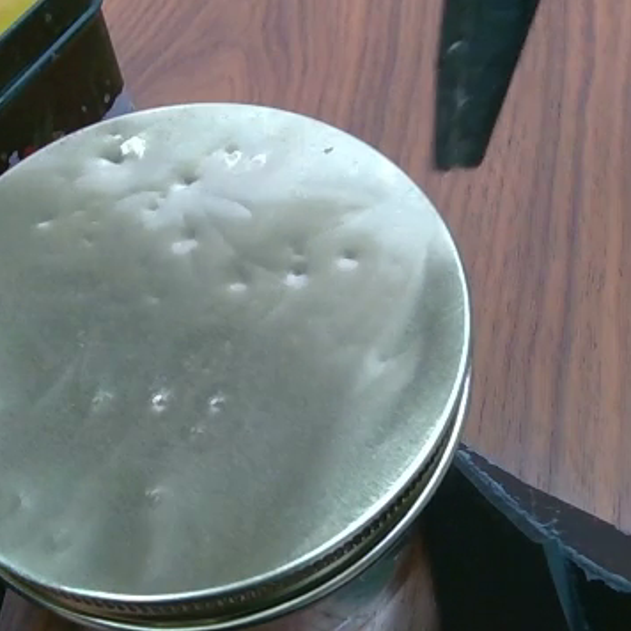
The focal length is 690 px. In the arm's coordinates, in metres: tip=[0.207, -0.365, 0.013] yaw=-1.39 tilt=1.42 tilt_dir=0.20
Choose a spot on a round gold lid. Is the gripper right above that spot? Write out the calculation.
Round gold lid: pixel (183, 344)
Spot straight below the gripper: (225, 445)
Gap right in the picture ~ 0.006 m, after correcting for the viewing angle (in raw pixels, the point is left of the landing spot)
Gap up in the picture ~ -0.012 m, after correcting for the viewing angle (in raw pixels, the point is above the landing spot)
Picture right, in the arm's axes = (cos(yaw), sin(yaw)) = (cos(-1.39), sin(-1.39)) = (0.180, -0.984)
Picture up, in the arm's axes = (-sin(yaw), cos(yaw)) = (0.984, 0.180)
Move = gap right * picture right + gap up * picture up = 0.006 * (0.180, -0.984) + (-0.012) * (0.984, 0.180) = (-0.011, -0.008) m
Target = tip + move = (0.207, -0.365) + (-0.011, -0.008) = (0.196, -0.373) m
Distance to move = sqrt((-0.011)**2 + (-0.008)**2) = 0.014 m
Lined up (within 0.02 m)? 0.014 < 0.02, so yes
